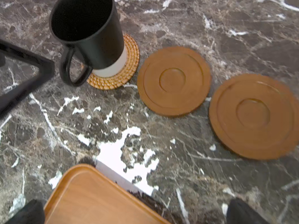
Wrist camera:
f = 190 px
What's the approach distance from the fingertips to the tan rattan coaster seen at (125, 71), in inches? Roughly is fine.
10 inches forward.
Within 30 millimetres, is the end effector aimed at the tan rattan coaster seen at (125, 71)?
Yes.
